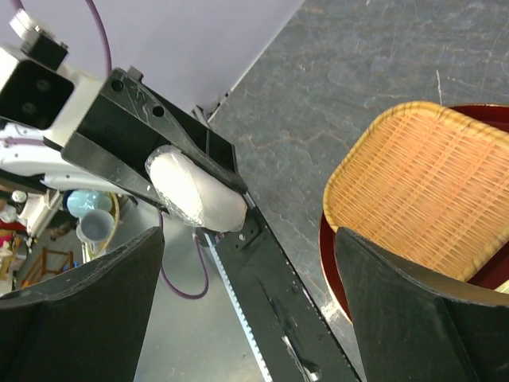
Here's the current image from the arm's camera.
Q: What's the overall length of the case?
Options: 7.2 cm | 3.3 cm
A: 7.2 cm
